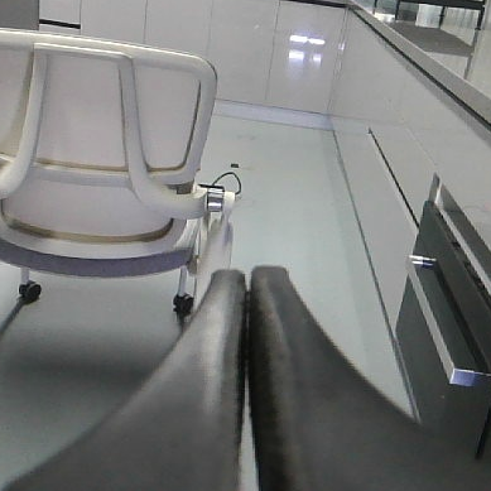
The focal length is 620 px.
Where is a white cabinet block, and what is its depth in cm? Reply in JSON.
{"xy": [115, 1], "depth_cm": 381.1}
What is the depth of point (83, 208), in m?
1.155
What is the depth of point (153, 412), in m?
0.071
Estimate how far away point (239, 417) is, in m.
0.071
